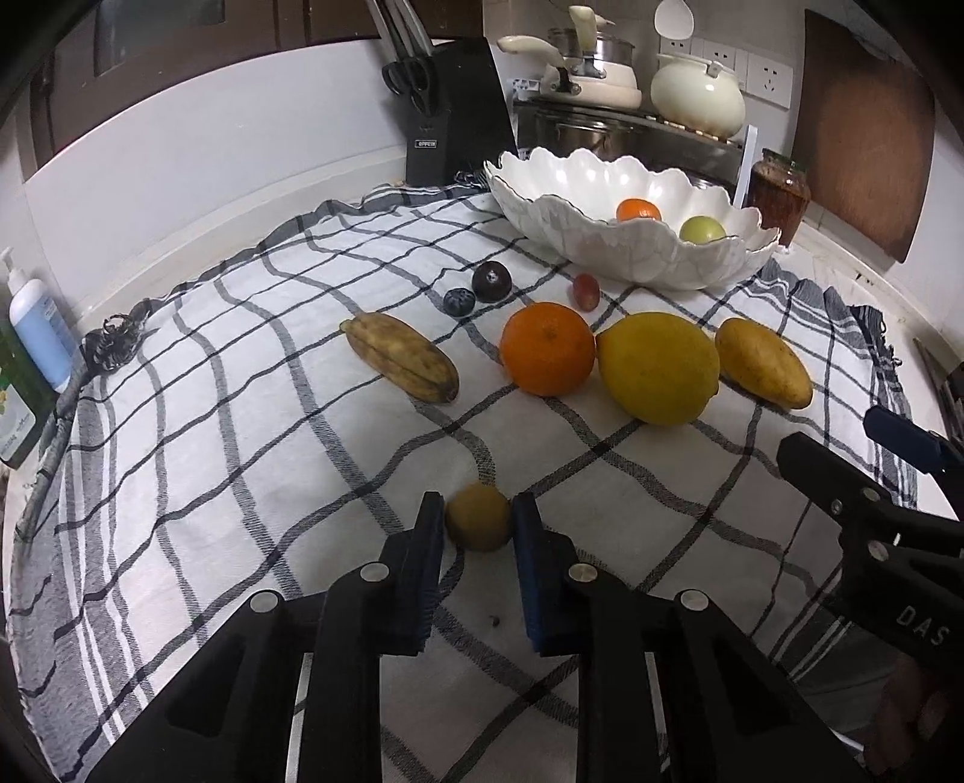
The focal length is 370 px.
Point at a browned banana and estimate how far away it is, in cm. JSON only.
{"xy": [401, 356], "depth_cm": 18.0}
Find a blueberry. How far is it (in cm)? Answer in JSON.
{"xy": [460, 302], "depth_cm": 23.4}
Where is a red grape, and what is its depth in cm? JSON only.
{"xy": [586, 291], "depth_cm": 24.0}
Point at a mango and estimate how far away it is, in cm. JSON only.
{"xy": [764, 363], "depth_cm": 16.9}
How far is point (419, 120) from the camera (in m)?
0.390
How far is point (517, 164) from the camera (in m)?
0.338
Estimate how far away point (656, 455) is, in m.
0.165
